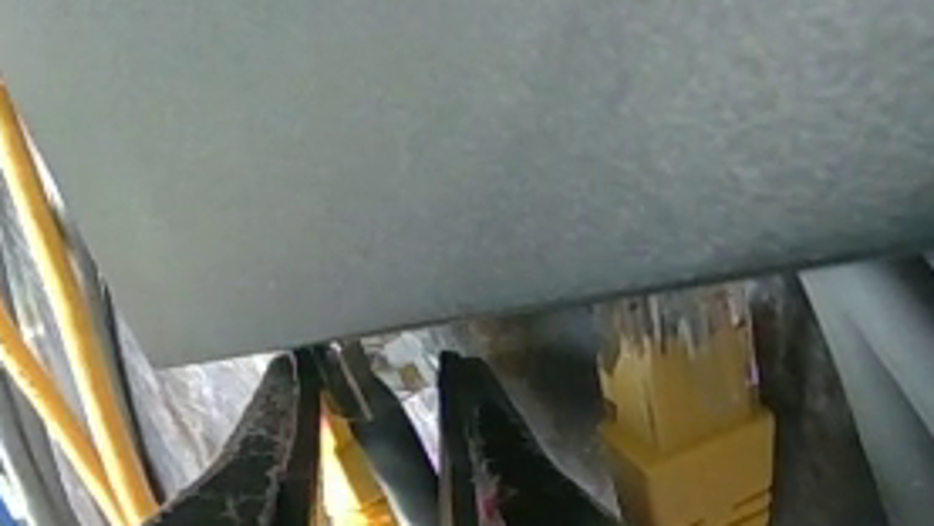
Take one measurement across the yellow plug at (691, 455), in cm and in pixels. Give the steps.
Physical span: about 1.4 cm
Edges: (620, 461), (775, 450)
Span in pixels = sqrt((775 - 620)^2 + (461 - 450)^2) = 155 px
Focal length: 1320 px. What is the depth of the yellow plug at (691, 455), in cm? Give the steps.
Depth = focal length * physical span / span in pixels = 1320 * 1.4 / 155 = 11.9 cm
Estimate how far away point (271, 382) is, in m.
0.134
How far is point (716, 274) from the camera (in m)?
0.063
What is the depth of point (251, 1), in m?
0.094
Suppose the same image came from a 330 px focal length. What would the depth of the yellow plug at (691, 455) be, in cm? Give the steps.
Depth = focal length * physical span / span in pixels = 330 * 1.4 / 155 = 3.0 cm
